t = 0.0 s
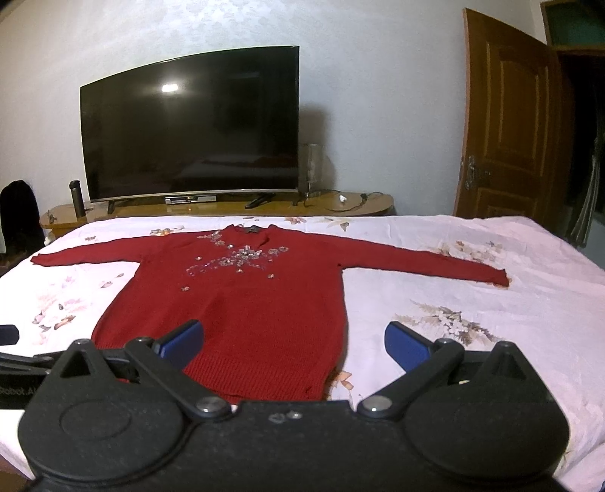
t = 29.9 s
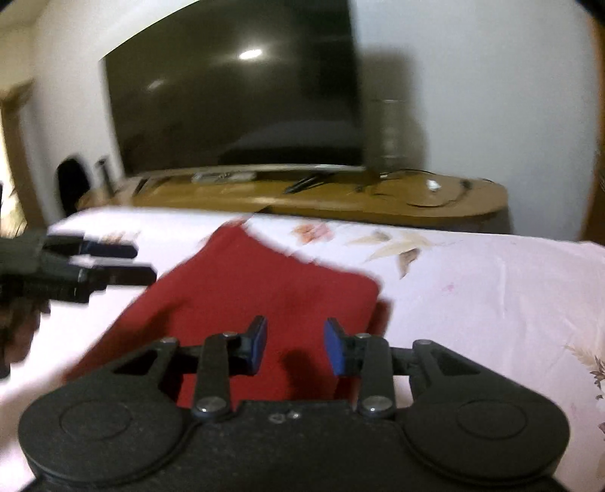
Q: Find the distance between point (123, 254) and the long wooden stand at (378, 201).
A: 0.668 meters
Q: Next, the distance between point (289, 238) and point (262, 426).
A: 0.374 meters
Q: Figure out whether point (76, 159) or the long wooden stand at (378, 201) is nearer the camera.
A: the long wooden stand at (378, 201)
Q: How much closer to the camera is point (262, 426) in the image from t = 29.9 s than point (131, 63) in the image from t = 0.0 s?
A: 1.131 meters
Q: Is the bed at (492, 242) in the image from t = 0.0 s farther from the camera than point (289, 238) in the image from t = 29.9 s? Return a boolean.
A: true
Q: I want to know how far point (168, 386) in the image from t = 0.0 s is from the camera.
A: 0.061 meters
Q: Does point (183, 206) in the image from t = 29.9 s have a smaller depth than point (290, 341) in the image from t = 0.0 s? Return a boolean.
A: false
